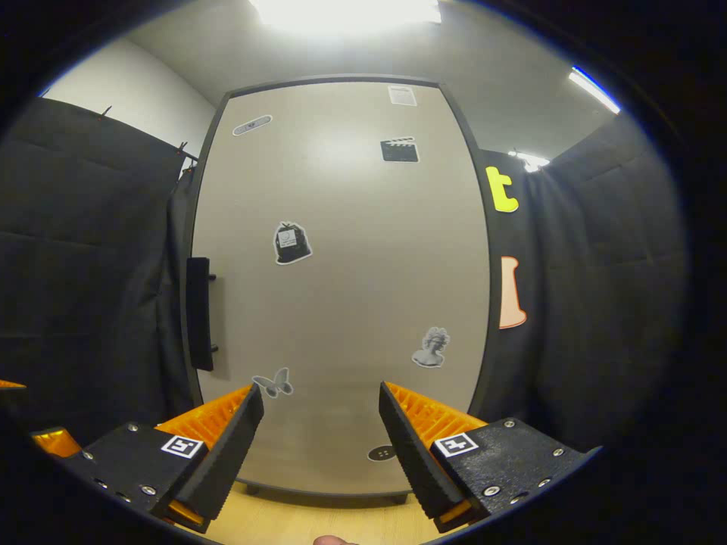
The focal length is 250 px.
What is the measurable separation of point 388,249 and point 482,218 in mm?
122

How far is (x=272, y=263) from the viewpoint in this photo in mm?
255

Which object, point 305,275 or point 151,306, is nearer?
point 305,275

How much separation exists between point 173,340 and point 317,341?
875 millimetres

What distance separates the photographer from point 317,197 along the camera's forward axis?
25.9 centimetres

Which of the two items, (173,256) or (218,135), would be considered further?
(173,256)

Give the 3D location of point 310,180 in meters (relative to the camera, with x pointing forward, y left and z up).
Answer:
(0.261, 0.059, 0.123)

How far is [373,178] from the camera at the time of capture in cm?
26.0

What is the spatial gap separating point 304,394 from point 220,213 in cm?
27.5

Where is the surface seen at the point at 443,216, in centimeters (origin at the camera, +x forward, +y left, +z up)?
(25.5, -9.1, 7.0)

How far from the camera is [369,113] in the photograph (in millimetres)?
268

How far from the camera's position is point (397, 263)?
0.832 ft

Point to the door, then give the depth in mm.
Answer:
(350, 288), 253 mm

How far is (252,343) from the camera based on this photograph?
24.9 centimetres

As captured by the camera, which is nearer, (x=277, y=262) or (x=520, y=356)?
(x=277, y=262)

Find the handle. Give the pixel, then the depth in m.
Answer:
[199, 313], 0.218 m

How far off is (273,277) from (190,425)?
20.0 cm

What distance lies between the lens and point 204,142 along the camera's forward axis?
0.271 m

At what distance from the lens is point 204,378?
24.4cm
